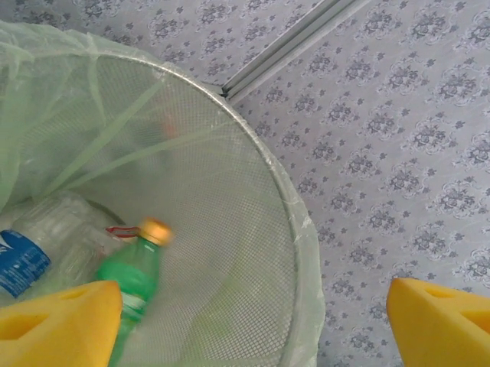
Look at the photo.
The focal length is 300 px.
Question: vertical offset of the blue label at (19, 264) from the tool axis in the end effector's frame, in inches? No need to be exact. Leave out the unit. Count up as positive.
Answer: -5

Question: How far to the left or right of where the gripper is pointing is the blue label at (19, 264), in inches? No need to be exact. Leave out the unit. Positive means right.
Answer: -9

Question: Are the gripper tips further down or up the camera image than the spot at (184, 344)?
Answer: up

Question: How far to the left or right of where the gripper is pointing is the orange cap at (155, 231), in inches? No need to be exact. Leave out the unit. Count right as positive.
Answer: -5

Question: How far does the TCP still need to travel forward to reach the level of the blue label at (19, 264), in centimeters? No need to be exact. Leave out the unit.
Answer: 17

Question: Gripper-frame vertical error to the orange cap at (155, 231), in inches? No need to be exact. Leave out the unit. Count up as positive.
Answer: -6

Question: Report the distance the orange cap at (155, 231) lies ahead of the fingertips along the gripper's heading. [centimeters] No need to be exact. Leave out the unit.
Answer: 26

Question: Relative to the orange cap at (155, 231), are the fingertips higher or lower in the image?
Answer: lower

